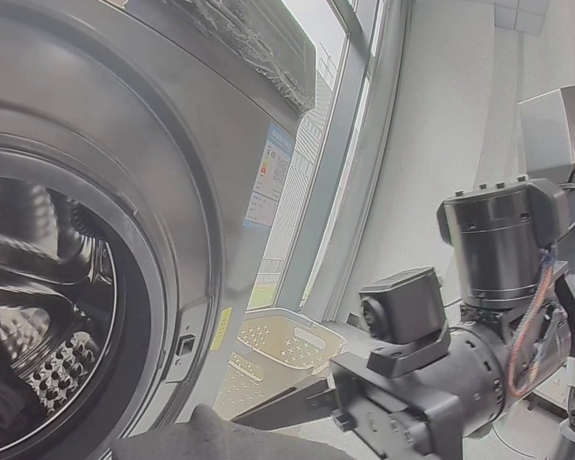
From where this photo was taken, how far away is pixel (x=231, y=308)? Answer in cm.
From the viewpoint of this photo, pixel (x=231, y=308) is 34.5 cm away.
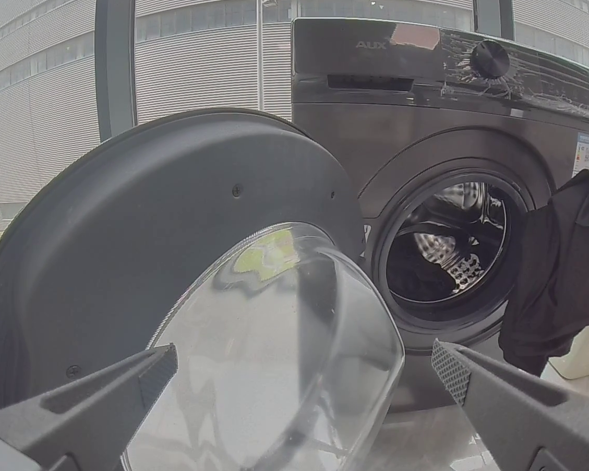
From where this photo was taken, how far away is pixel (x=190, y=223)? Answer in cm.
From the viewpoint of this photo, pixel (x=190, y=223) is 13.9 cm away.
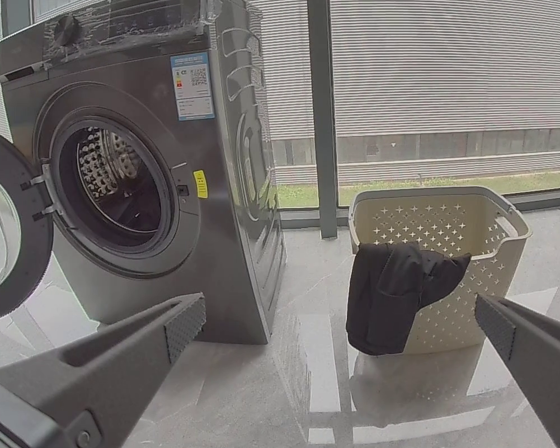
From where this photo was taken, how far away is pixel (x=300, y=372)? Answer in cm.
From the viewpoint of this photo, pixel (x=300, y=372) is 70.9 cm away.
